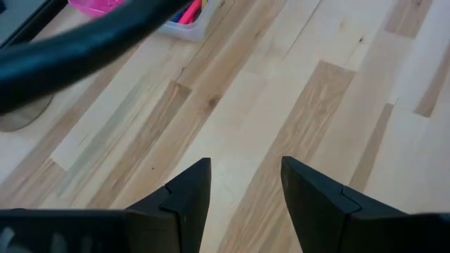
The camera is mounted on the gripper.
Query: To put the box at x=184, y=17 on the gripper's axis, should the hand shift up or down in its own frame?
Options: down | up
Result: up
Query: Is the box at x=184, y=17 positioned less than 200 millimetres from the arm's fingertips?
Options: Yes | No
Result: No
